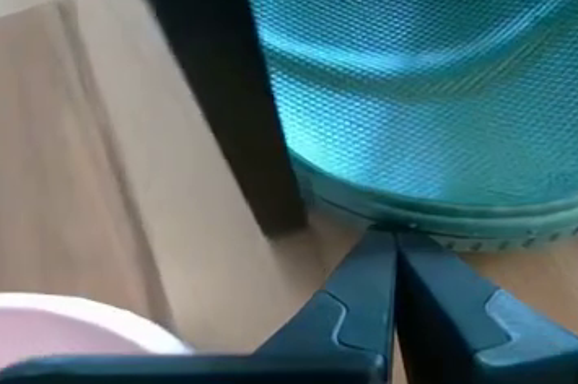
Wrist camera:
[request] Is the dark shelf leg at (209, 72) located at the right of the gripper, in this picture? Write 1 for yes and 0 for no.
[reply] 0
